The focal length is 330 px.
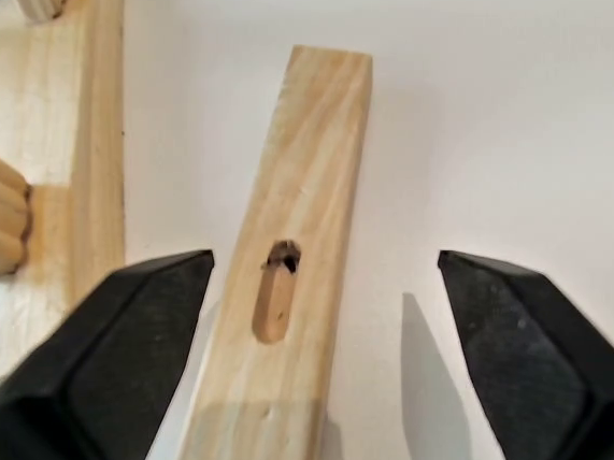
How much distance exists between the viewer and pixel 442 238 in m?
0.123

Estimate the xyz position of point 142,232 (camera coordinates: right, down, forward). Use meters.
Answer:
(-0.070, 0.001, 0.141)

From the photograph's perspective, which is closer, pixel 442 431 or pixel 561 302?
pixel 561 302

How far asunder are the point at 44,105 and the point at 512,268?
0.610 feet

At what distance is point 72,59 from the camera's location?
155mm

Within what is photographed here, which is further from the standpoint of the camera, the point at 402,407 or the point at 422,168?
the point at 422,168

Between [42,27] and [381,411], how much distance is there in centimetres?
22.9

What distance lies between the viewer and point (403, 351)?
10.8 cm

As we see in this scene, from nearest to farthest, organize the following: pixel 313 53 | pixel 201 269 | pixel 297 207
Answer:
1. pixel 201 269
2. pixel 297 207
3. pixel 313 53

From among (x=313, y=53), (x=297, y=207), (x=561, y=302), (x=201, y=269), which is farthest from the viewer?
(x=313, y=53)

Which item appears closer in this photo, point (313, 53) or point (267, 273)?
point (267, 273)

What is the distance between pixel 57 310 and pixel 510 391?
0.130 m

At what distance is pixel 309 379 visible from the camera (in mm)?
91

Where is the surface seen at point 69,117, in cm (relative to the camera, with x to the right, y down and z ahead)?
(-9.8, -4.6, 14.1)

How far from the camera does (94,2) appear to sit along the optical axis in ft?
0.569

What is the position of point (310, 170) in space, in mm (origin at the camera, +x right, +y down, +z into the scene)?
(1, -22, 120)

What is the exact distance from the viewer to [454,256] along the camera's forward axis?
88mm

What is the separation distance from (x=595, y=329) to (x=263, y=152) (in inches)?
4.26

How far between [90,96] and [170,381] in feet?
0.453

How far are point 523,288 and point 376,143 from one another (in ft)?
0.322

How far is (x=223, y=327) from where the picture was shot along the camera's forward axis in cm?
10.0

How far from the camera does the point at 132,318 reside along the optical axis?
62 mm

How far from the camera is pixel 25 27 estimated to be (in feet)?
0.554
